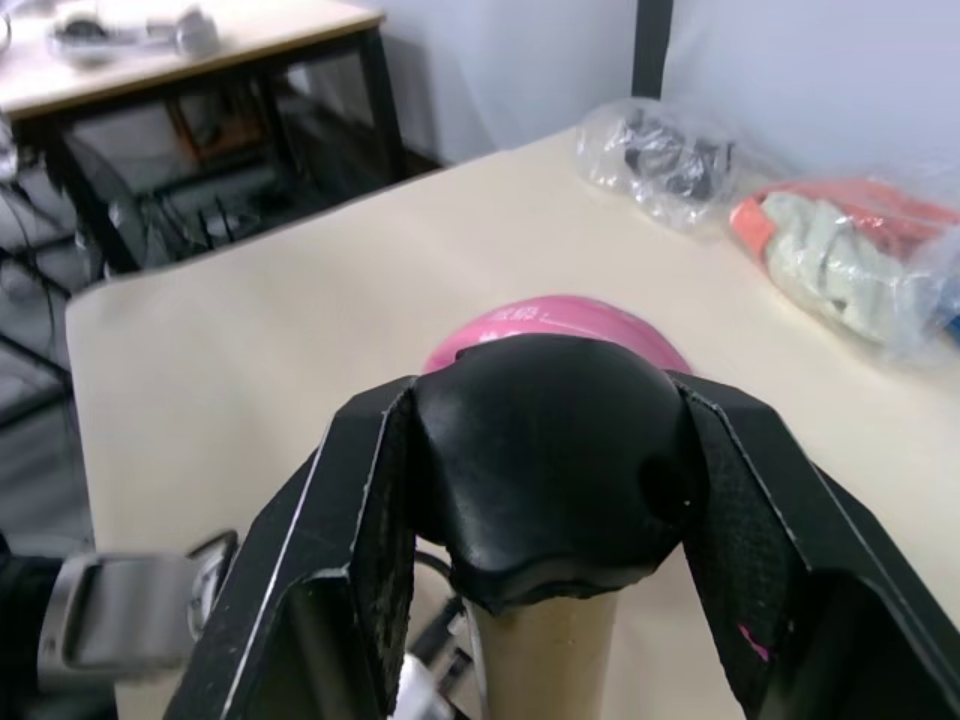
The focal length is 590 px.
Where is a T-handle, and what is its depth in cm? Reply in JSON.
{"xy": [545, 459], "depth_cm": 7.2}
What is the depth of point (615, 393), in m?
0.079
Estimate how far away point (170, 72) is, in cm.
119.3
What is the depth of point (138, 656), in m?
0.271
